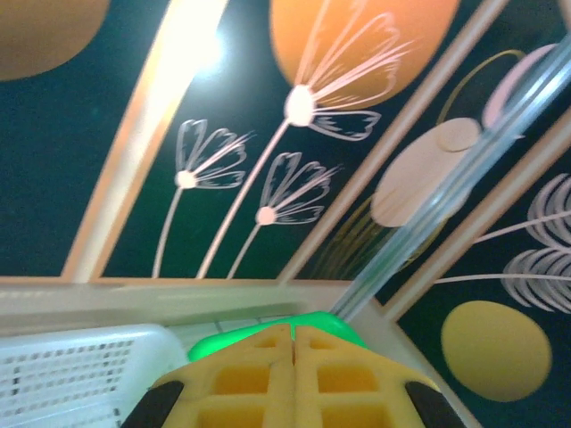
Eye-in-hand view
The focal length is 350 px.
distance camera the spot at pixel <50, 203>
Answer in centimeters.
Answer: ~34.7 centimeters
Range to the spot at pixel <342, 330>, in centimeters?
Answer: ~67.4 centimeters
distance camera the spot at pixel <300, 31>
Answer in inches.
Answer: ~14.1 inches
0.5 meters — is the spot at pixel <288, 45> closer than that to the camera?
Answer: yes
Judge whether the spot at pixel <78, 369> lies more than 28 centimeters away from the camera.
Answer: yes
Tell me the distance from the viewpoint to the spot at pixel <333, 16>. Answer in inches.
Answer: ~14.3 inches
